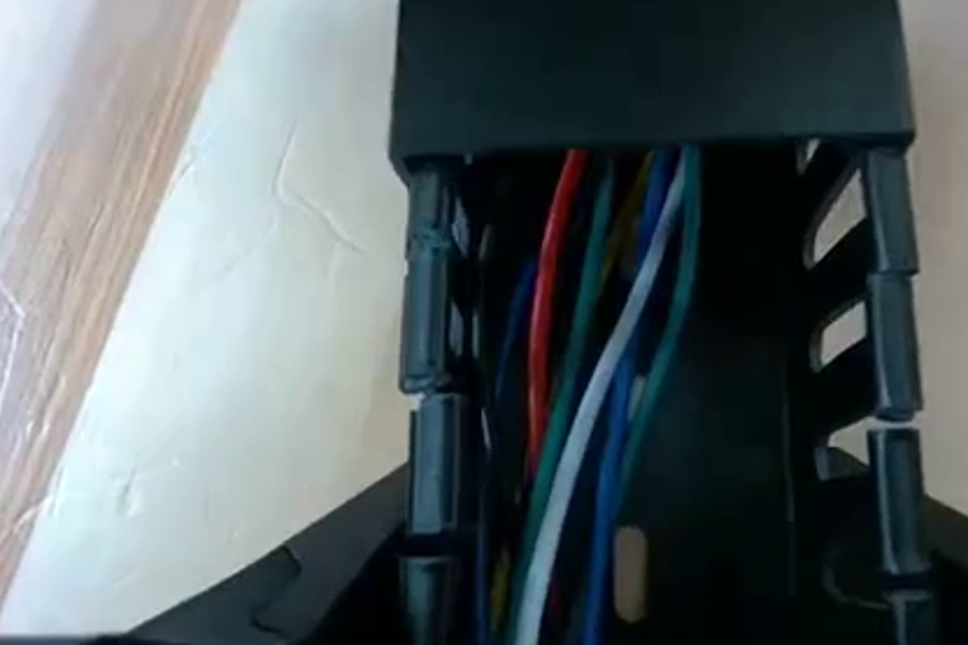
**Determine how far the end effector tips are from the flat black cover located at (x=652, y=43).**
59 mm

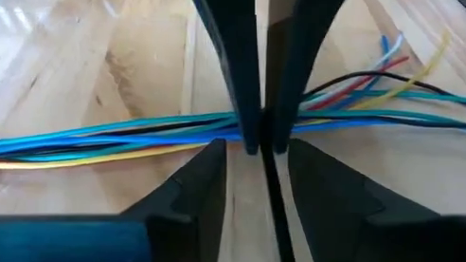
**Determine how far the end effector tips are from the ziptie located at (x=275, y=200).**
29 mm

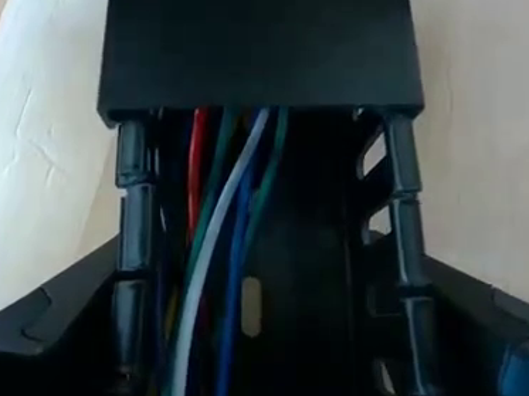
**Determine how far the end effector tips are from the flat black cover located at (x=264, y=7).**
54 mm

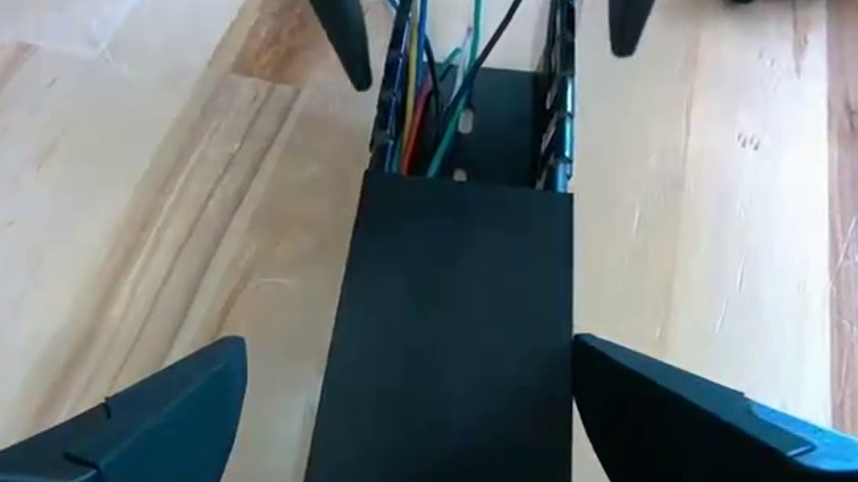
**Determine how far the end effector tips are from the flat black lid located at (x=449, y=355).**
11 mm

